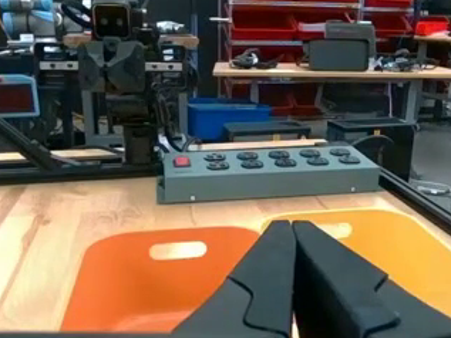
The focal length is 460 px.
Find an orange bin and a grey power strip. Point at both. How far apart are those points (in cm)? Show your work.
Orange bin: pixel (152, 273), depth: about 37.9 cm
Grey power strip: pixel (320, 169), depth: about 66.3 cm
Gap in the image plane: about 19.8 cm
Depth gap = 66.3 - 37.9 = 28.4 cm
Total distance = sqrt(gap in the image plane^2 + depth gap^2) = sqrt(19.8^2 + 28.4^2) = 34.6 cm
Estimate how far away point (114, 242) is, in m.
0.369
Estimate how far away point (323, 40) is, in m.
3.010
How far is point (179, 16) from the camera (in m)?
3.682
